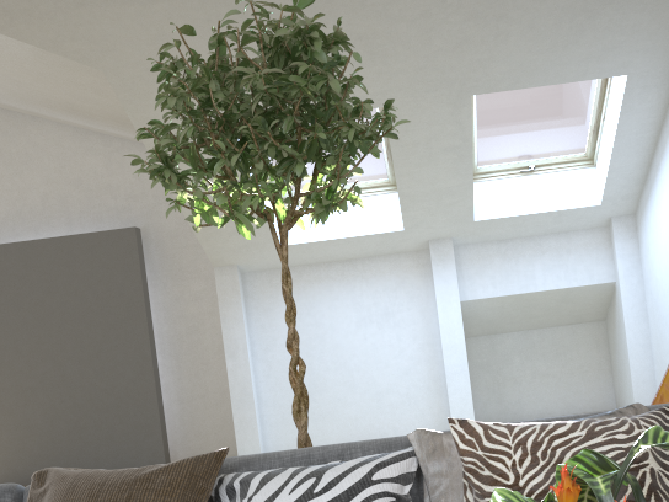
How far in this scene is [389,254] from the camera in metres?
9.49

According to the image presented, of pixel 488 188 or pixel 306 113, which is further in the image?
pixel 488 188

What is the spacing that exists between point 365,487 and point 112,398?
786cm

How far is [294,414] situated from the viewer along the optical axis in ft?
10.9

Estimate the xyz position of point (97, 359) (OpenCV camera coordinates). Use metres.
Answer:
(-2.18, 1.01, 10.21)

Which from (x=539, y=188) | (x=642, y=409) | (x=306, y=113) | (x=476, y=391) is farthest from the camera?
(x=476, y=391)

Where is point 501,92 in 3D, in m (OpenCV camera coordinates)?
(1.23, -1.16, 8.09)

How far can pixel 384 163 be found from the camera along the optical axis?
887cm

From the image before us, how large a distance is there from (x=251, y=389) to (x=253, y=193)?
6.12 meters

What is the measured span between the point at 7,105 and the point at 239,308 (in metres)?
2.96

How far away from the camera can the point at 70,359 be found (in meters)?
10.2

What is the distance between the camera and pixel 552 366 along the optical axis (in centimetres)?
1012

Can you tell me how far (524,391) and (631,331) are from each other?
4.67ft

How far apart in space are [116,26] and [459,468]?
4536mm

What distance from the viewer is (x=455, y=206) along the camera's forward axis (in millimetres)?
8791

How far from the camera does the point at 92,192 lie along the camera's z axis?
10643 millimetres

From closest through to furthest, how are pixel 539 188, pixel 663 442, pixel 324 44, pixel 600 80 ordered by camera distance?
pixel 663 442 → pixel 324 44 → pixel 600 80 → pixel 539 188

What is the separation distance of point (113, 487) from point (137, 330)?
755 cm

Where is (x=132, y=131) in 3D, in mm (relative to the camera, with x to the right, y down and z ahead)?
(-1746, -1026, 9769)

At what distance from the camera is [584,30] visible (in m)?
6.84

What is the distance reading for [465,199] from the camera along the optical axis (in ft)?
28.6

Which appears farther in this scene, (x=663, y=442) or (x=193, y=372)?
(x=193, y=372)

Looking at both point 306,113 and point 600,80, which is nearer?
point 306,113
